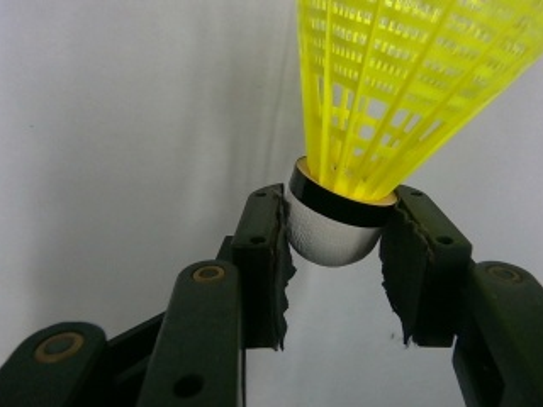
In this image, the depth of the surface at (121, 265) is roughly 15.1 cm.
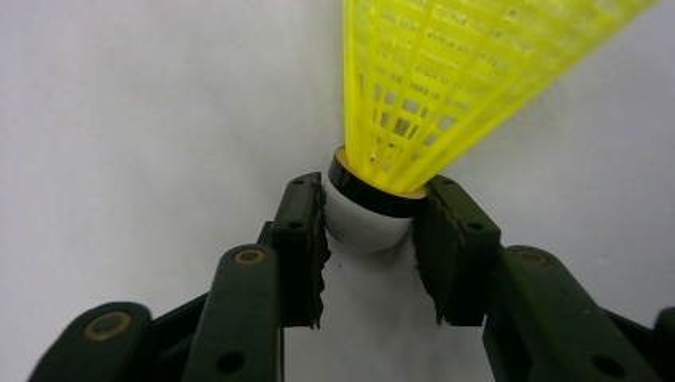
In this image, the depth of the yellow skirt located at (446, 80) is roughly 6.7 cm.
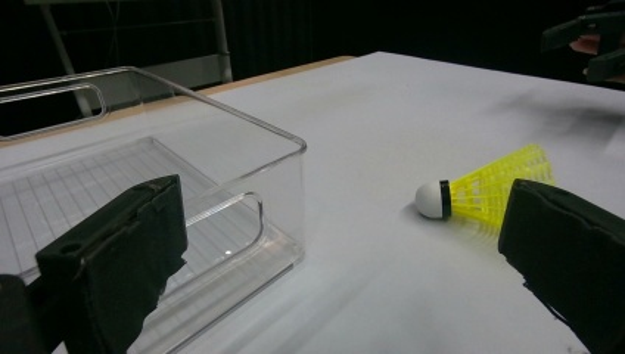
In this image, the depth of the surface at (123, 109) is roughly 34.7 cm.
